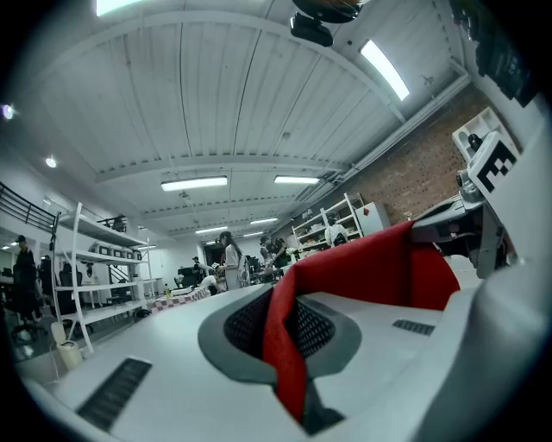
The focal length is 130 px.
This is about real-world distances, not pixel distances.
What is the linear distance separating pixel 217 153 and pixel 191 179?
67.4 cm

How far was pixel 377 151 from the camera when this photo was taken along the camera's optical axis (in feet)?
8.01

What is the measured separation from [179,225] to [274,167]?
403.7cm

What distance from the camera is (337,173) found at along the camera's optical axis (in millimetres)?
3522

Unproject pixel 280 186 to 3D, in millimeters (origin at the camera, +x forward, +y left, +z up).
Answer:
(4009, -188, 1044)

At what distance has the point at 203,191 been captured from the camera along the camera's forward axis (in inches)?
120.03

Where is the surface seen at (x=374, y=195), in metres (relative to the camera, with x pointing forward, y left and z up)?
(2.983, -2.678, 0.664)

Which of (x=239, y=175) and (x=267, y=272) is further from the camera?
(x=267, y=272)

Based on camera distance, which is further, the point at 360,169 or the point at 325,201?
the point at 325,201

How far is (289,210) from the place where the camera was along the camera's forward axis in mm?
5505

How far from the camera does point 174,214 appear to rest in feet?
10.91

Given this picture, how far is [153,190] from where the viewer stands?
228.2 cm

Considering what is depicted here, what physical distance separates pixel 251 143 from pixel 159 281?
5.96 metres

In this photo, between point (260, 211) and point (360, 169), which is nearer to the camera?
point (360, 169)

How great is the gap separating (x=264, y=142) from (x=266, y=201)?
2515 millimetres

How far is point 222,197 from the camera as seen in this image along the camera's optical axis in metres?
3.61

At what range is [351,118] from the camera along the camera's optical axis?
76.58 inches

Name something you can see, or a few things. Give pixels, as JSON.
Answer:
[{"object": "red cloth", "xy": [284, 345]}]
